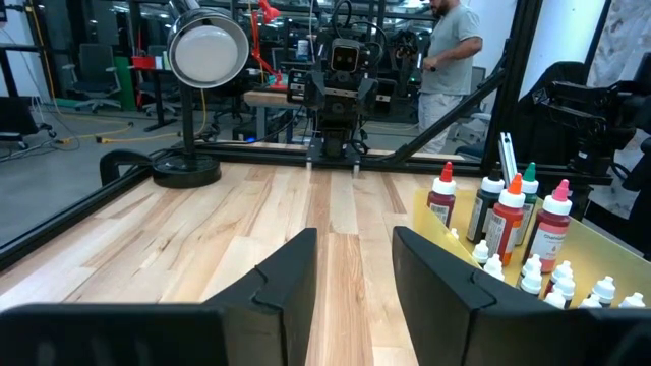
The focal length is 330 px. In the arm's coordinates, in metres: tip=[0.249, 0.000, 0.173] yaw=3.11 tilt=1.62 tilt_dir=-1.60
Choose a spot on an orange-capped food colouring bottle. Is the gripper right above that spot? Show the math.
Orange-capped food colouring bottle: at (505, 224)
Spot straight below the gripper: below the image
Error right in the image ≈ 0.216 m
Error up in the image ≈ 0.279 m
Image right, in the arm's axes = (cos(yaw), sin(yaw)) = (cos(3.11), sin(3.11)) = (-1.000, 0.032)
Image up, in the arm's axes = (-sin(yaw), cos(yaw)) = (-0.032, -1.000)
Move = error right × image right + error up × image up = 0.216 × (-1.000, 0.032) + 0.279 × (-0.032, -1.000) = (-0.225, -0.272) m
New position = tip + move = (0.249, 0.000) + (-0.225, -0.272) = (0.024, -0.272) m
Length of the move = √((-0.225)² + (-0.272)²) = 0.353 m
Lined up (within 0.02 m)? 0.353 ≥ 0.02, so no
